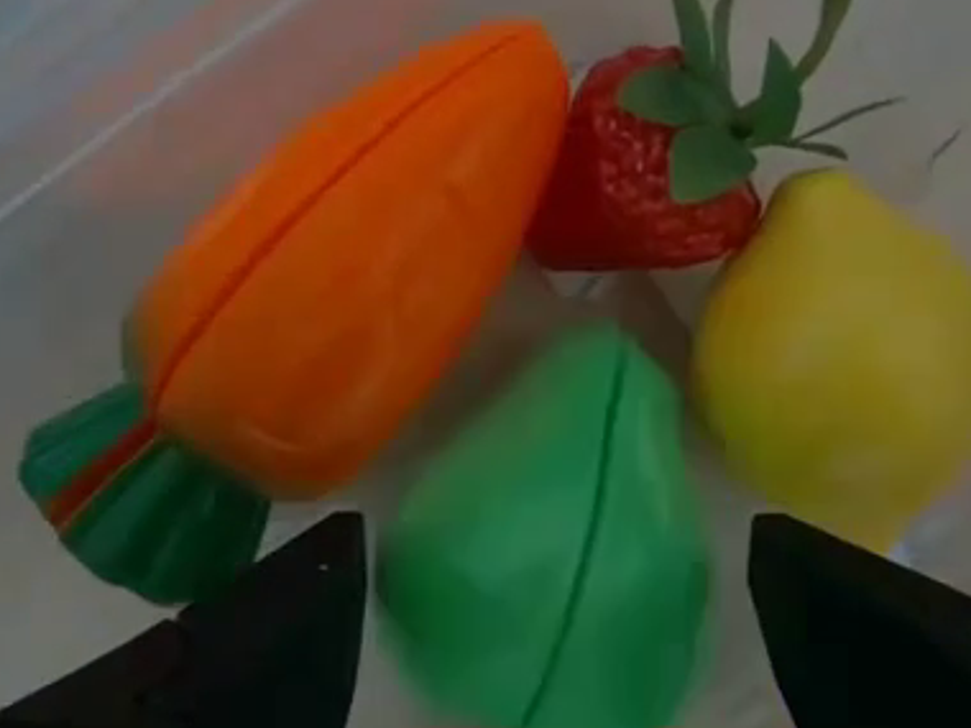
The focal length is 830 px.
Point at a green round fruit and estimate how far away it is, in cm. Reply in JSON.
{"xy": [545, 576], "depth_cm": 10.0}
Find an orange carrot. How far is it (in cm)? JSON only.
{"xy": [341, 266], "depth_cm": 9.9}
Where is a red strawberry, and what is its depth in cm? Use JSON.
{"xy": [647, 164], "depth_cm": 10.9}
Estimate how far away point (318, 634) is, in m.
0.084
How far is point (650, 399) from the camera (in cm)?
10.9
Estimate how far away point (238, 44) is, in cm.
12.7
